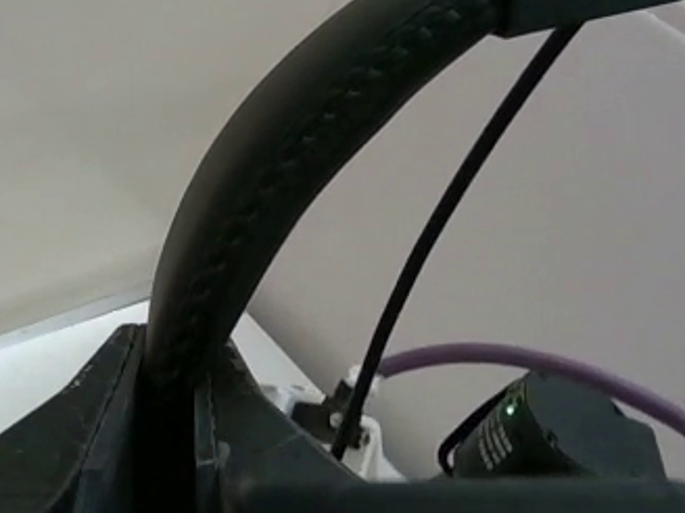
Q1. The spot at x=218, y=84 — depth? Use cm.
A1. 86.2 cm

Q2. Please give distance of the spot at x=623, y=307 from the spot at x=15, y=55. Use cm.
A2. 61.1 cm

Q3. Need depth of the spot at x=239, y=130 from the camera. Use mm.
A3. 114 mm

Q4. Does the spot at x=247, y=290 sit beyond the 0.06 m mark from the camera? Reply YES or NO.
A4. YES

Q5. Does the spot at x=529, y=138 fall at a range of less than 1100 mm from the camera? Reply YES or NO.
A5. YES

